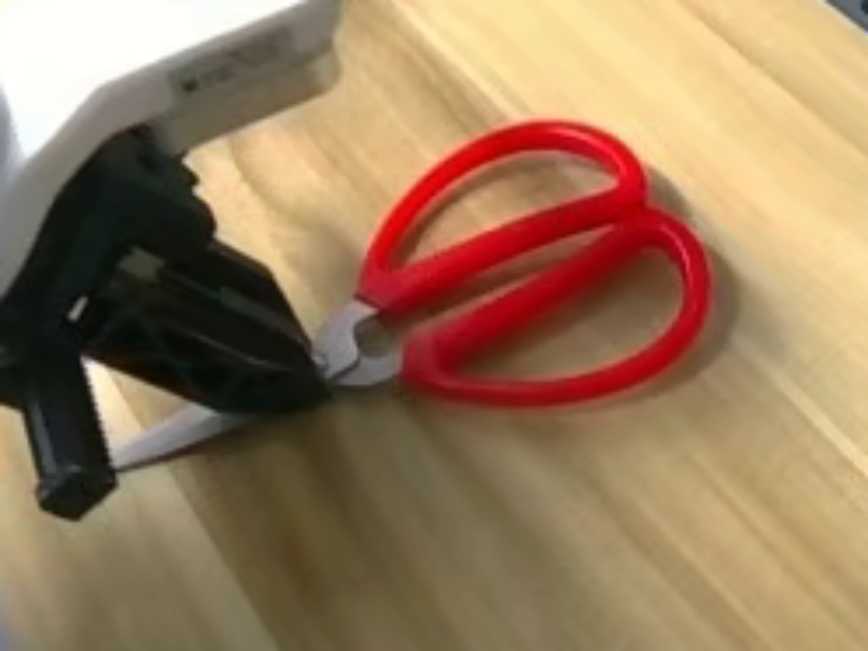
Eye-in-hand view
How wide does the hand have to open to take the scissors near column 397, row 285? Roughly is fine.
Around 9 centimetres across.

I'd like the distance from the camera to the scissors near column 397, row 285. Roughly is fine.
Roughly 36 centimetres from the viewpoint.

